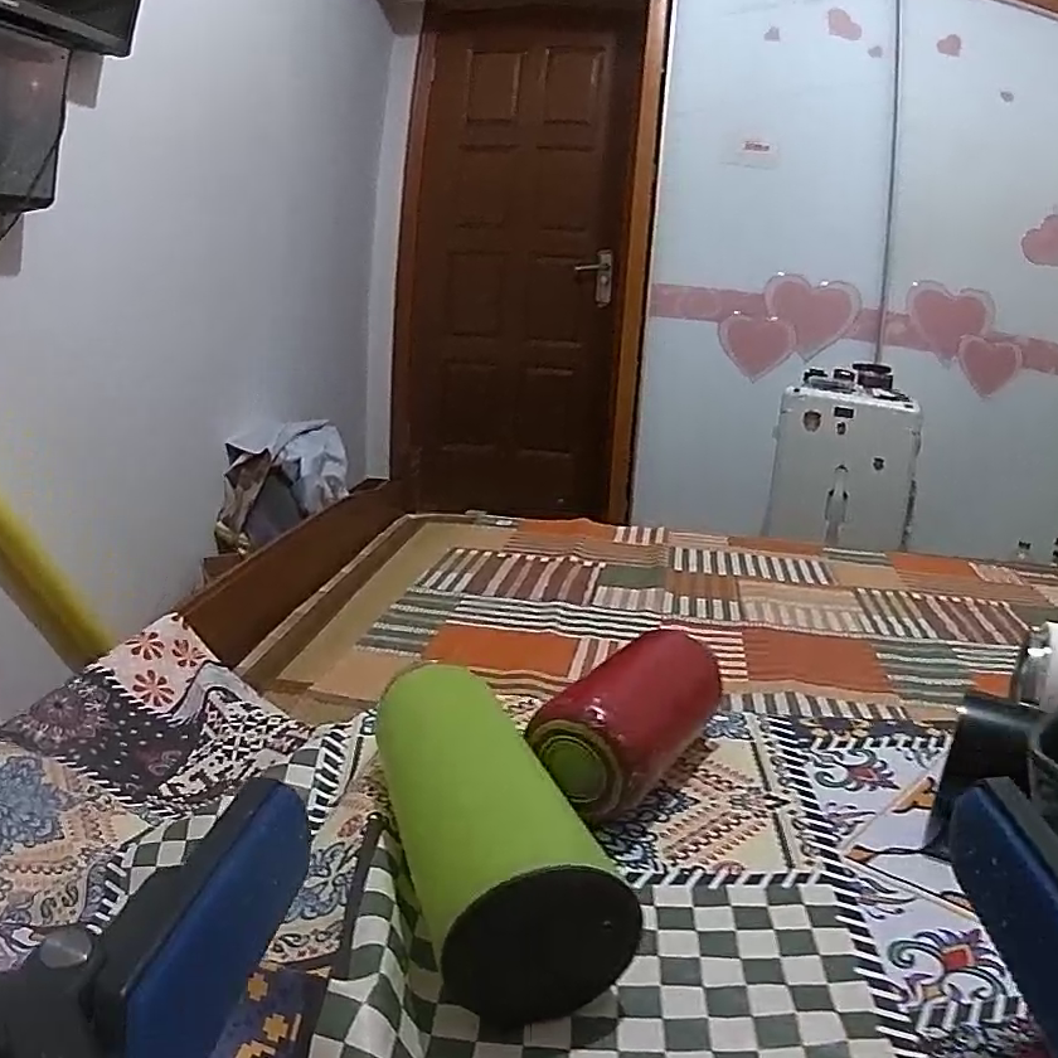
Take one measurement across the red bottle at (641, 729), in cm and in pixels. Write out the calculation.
Physical size ≈ 5.7 cm
Opposite edges: (595, 666), (669, 767)
Size in pixels = √((669 − 595)² + (767 − 666)²) = 125 px
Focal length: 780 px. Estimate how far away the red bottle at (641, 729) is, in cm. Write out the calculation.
Depth = focal length × physical size / size in pixels = 780 × 5.7 / 125 = 35.6 cm
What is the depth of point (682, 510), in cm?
234.6
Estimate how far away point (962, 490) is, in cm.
226.5
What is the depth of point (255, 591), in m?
0.846
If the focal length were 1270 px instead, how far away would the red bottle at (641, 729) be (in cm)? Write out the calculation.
Depth = focal length × physical size / size in pixels = 1270 × 5.7 / 125 = 57.9 cm
